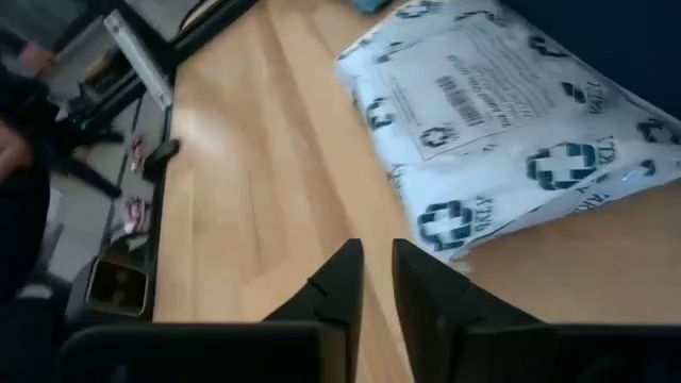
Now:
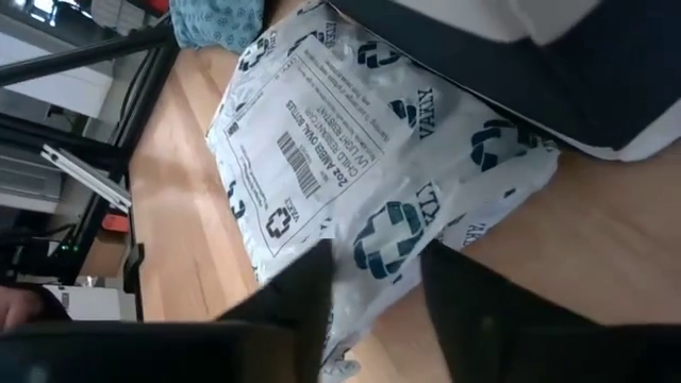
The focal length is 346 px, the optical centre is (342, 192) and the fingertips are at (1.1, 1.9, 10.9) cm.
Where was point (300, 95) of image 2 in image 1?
[467, 53]
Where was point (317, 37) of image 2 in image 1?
[488, 17]
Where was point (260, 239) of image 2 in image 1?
[410, 145]
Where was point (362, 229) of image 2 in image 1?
[534, 154]
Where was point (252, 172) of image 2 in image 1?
[404, 96]
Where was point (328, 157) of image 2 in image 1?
[493, 104]
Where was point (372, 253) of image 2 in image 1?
[543, 171]
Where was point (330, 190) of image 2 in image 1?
[493, 127]
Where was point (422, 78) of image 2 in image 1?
[591, 75]
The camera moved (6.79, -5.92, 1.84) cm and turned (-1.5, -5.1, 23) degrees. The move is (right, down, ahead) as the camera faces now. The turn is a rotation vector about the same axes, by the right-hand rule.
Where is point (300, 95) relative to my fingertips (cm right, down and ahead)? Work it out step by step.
In image 1: (467, 53)
Lens distortion: small
Without the rotation = (467, 53) rotated by (1.5, 5.1, -23) degrees = (434, -8)
Disparity in x = 434 - 300 = 134 px
Pixels from centre = 434 - 342 = 92 px
Depth = (focal length * move right - pixels from centre * move ahead) / disparity = (346 * 6.79 - 92 * 1.84) / 134 = (2349.34 - 169.28) / 134 = 2180.06 / 134 = 16.3 cm
Right of the camera = (x - centre x) * depth / focal length = (300 - 342) * 16.3 / 346 = -2.0 cm
Down from the camera = (y - centre y) * depth / focal length = (95 - 192) * 16.3 / 346 = -4.6 cm
From the fingertips = (right, down, depth) - fingertips = (-2.0, -4.6, 16.3) - (1.1, 1.9, 10.9) = (-3.1, -6.5, 5.4) cm
Would closing now pinch that exact spot? no
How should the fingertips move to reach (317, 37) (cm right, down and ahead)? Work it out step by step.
In image 1: (488, 17)
Lens distortion: small
Without the rotation = (488, 17) rotated by (1.5, 5.1, -23) degrees = (440, -52)
Disparity in x = 440 - 317 = 123 px
Pixels from centre = 440 - 342 = 98 px
Depth = (focal length * move right - pixels from centre * move ahead) / disparity = (346 * 6.79 - 98 * 1.84) / 123 = (2349.34 - 180.32) / 123 = 2169.02 / 123 = 17.6 cm
Right of the camera = (x - centre x) * depth / focal length = (317 - 342) * 17.6 / 346 = -1.3 cm
Down from the camera = (y - centre y) * depth / focal length = (37 - 192) * 17.6 / 346 = -7.9 cm
From the fingertips = (right, down, depth) - fingertips = (-1.3, -7.9, 17.6) - (1.1, 1.9, 10.9) = (-2.4, -9.8, 6.7) cm
Would closing now pinch that exact spot? no
